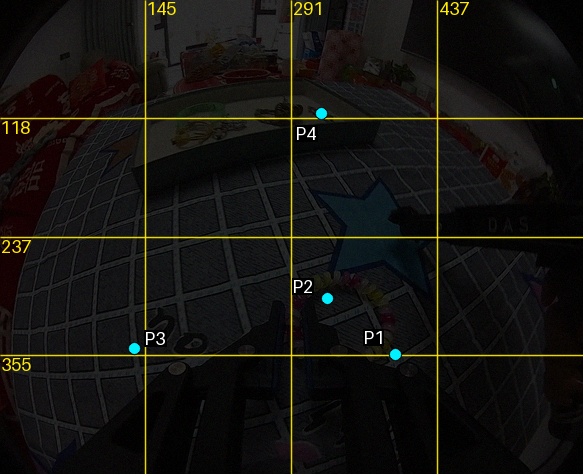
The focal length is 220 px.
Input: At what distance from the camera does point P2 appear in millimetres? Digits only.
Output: 142
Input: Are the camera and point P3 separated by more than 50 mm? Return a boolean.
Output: true
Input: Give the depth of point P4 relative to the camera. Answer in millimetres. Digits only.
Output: 286
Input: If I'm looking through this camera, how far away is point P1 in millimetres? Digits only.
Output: 122
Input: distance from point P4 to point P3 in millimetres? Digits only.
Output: 348
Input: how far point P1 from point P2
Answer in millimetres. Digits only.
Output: 59
